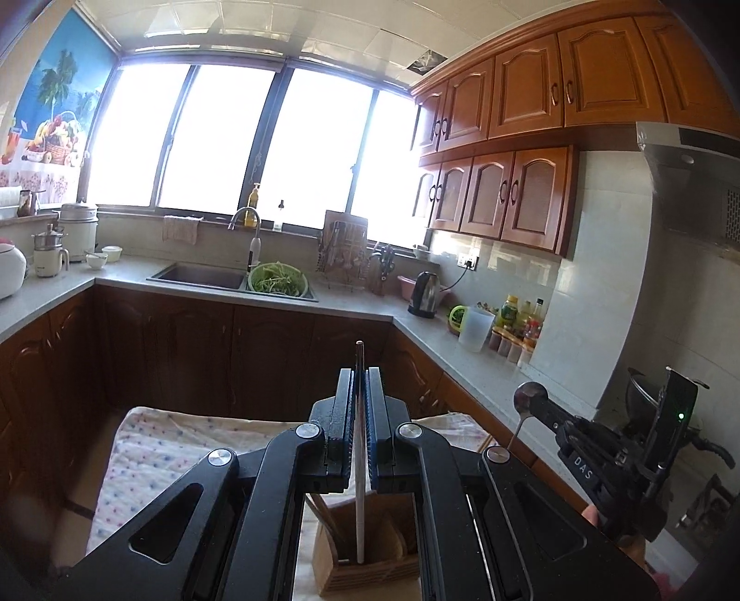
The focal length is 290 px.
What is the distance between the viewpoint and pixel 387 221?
1.947 metres

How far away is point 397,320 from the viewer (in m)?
1.270

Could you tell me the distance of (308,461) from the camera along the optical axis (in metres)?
0.070

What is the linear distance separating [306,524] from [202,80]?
2.294m

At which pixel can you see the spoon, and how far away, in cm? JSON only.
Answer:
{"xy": [526, 400], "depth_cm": 21.8}

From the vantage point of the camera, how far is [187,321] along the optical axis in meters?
1.054

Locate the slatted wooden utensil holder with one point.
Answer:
[366, 569]

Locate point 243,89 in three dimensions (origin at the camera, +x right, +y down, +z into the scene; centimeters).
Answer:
(-75.4, -143.0, 140.1)

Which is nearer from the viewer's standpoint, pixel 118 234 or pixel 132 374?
pixel 132 374

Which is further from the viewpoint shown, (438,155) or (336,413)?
(438,155)

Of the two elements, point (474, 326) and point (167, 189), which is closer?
point (474, 326)

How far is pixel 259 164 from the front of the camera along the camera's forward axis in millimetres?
1586

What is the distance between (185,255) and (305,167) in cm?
93.8

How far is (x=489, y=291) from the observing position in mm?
1447

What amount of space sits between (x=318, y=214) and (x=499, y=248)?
1.130 metres

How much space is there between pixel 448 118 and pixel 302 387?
159.5cm

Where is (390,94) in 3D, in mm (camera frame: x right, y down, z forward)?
(250, -1529, 1669)

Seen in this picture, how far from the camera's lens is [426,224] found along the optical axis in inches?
64.19

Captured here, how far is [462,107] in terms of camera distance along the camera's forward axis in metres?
1.143
